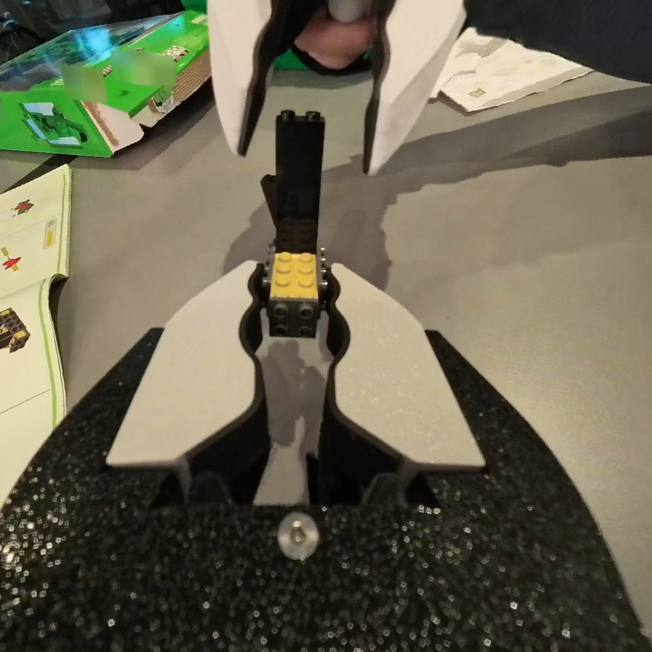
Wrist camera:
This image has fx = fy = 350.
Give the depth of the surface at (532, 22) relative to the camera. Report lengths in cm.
roughly 19.6 centimetres

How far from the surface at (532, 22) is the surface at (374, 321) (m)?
roughly 0.226 metres

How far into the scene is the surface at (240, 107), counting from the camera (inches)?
roughly 4.3 inches

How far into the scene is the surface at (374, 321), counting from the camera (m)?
roughly 0.099 metres

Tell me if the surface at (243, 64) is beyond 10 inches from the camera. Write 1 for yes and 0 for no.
0

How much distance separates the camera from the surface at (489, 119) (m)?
roughly 0.291 metres

